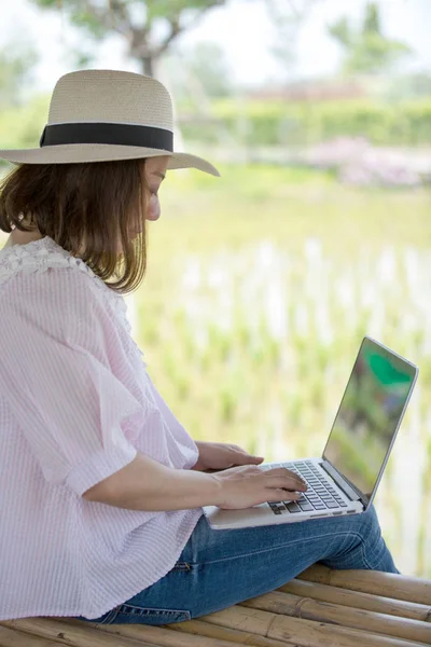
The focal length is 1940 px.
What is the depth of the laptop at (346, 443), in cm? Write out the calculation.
Opposite edges: (386, 347), (218, 528)
Physical size ≈ 33.6 cm
Size in the image = √((386 − 218)² + (528 − 347)²) = 247 px
Depth = focal length × physical size ÷ size in the image = 1940 × 33.6 ÷ 247 = 263.9 cm
